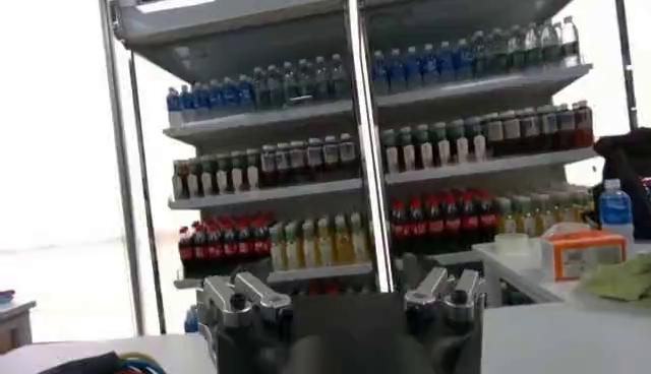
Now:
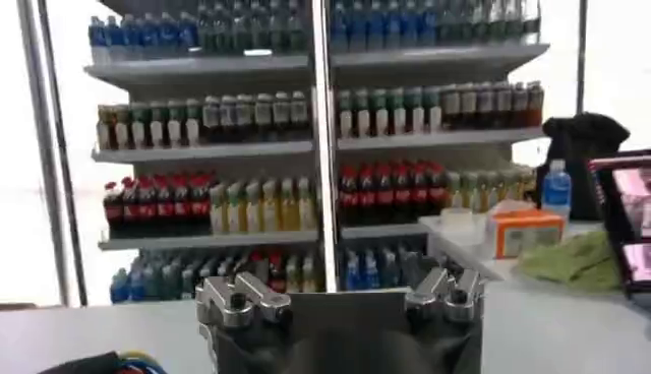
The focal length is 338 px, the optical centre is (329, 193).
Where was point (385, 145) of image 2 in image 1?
[431, 177]
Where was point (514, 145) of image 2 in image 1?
[566, 167]
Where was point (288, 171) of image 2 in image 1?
[340, 207]
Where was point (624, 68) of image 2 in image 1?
out of view
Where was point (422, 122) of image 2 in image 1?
[467, 151]
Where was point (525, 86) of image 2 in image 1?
[570, 107]
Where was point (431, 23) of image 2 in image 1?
[467, 59]
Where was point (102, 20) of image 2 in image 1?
[177, 90]
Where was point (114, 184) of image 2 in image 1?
[186, 228]
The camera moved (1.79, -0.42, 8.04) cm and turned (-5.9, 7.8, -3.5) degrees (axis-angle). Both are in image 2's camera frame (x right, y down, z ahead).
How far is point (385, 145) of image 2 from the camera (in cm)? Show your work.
In image 1: (431, 177)
Lens distortion: small
With the camera's turn undone = (431, 177) rotated by (5.9, -7.8, 3.5) degrees = (385, 148)
Parallax in y = 148 − 145 = 3 px, too small to triangulate
Depth by eye ≈ 136.1 cm
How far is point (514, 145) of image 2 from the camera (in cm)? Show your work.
In image 1: (566, 167)
Lens distortion: small
With the camera's turn undone = (566, 167) rotated by (5.9, -7.8, 3.5) degrees = (507, 147)
Parallax in x = 507 − 514 = -7 px, too small to triangulate
Depth by eye ≈ 170.6 cm
